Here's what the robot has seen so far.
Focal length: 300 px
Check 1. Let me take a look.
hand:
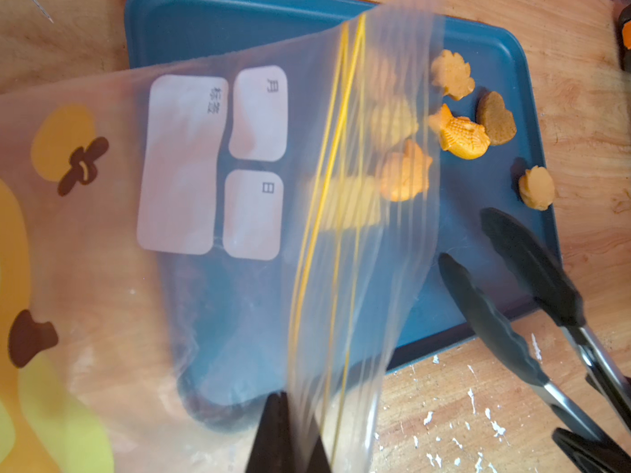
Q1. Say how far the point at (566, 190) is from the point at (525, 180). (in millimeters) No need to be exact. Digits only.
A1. 105

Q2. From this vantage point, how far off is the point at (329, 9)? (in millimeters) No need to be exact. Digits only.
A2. 239

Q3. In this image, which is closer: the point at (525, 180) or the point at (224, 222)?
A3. point at (224, 222)

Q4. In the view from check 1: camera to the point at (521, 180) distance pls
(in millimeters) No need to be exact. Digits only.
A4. 326

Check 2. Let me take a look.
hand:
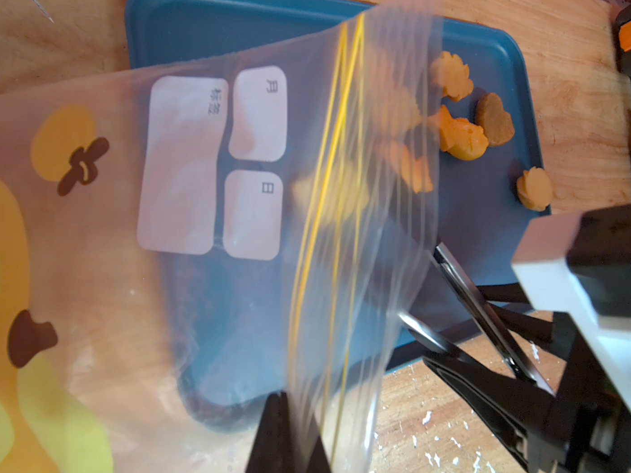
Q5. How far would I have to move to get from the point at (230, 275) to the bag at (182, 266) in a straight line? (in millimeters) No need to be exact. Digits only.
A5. 30

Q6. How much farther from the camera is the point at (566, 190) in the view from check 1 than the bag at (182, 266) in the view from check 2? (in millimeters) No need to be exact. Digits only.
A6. 206

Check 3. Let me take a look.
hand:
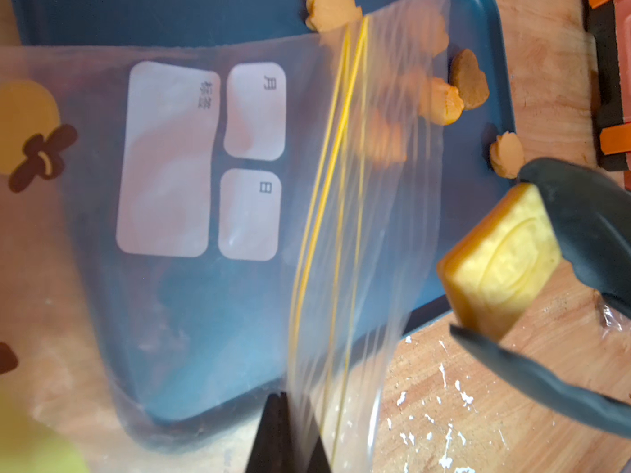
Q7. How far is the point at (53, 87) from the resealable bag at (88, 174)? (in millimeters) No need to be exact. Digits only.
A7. 39

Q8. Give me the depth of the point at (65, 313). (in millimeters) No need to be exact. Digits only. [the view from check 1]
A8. 152

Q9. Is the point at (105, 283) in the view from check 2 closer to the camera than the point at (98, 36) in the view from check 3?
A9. nope

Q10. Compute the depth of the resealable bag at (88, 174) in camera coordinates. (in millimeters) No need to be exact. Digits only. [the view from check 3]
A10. 133

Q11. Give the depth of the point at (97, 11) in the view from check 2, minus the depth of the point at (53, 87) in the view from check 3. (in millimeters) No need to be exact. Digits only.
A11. 42

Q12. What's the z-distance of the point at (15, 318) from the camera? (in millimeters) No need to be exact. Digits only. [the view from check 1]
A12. 142

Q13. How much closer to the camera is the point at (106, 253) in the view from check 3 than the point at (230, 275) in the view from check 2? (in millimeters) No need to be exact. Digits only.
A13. 46

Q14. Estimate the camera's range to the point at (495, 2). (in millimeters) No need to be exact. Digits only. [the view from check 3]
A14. 314

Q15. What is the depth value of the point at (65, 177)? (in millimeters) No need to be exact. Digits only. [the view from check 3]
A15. 130

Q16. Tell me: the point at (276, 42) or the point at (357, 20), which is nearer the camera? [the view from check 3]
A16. point at (276, 42)

